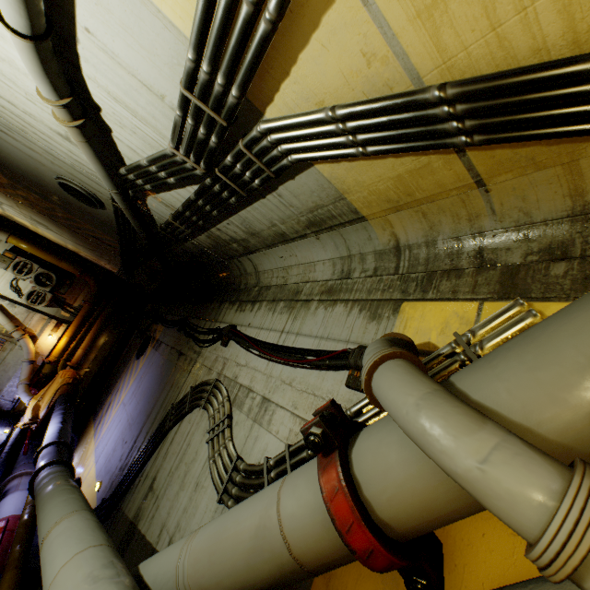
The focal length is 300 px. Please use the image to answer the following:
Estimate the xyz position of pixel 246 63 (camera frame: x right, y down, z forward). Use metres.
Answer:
(-0.30, -1.42, 1.80)

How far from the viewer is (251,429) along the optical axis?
11.0 ft

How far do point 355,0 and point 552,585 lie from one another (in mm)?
2580

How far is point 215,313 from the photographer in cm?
617

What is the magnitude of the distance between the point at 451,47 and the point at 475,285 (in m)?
1.49

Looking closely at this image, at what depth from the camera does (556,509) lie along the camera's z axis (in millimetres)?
775

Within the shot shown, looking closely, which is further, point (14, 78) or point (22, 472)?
point (22, 472)

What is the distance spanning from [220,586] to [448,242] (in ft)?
9.40

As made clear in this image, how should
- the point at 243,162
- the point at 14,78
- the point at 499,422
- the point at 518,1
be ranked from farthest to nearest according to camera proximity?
the point at 14,78, the point at 243,162, the point at 518,1, the point at 499,422

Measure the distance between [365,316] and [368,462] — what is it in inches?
65.9

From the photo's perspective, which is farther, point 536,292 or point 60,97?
point 60,97

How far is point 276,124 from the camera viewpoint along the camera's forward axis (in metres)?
2.19

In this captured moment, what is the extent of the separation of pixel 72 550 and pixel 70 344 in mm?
14101

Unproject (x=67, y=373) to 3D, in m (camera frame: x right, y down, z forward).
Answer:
(-9.57, 3.32, 12.42)

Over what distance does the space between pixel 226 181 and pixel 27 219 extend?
40.7 feet

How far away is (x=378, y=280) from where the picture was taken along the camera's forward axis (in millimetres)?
3018

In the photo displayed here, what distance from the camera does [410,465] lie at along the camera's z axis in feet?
4.07

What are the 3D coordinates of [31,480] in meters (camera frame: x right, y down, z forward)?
(-4.46, 3.15, 5.00)

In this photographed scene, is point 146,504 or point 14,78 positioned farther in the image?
point 146,504

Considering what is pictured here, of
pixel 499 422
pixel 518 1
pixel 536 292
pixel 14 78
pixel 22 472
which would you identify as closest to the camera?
pixel 499 422

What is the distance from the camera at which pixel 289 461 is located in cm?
257

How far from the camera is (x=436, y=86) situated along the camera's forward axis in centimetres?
158

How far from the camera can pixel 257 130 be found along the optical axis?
90.9 inches
